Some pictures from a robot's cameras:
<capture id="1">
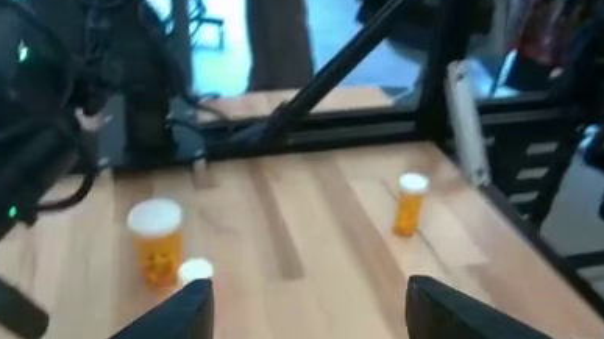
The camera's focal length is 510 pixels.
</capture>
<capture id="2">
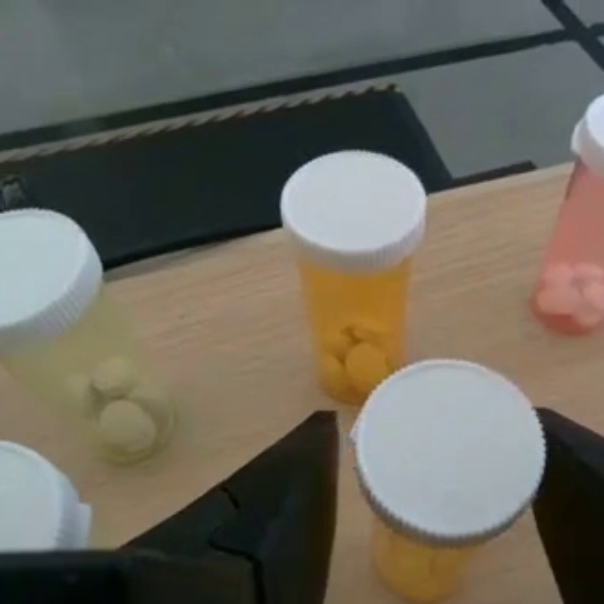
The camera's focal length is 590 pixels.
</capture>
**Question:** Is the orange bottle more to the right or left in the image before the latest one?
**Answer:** left

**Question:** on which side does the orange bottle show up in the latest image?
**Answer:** right

